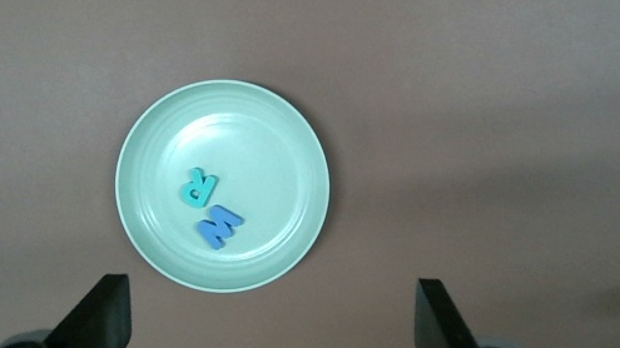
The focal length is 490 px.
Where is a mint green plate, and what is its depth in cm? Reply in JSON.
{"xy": [232, 129], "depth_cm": 46.9}
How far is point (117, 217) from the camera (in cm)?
47.8
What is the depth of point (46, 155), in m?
0.47
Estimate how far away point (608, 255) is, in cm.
48.5
